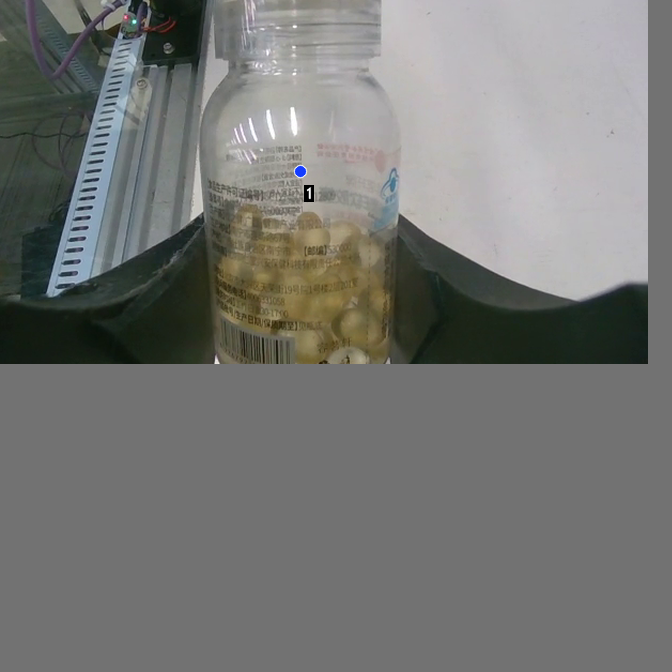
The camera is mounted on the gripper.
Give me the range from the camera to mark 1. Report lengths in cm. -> 8.8 cm
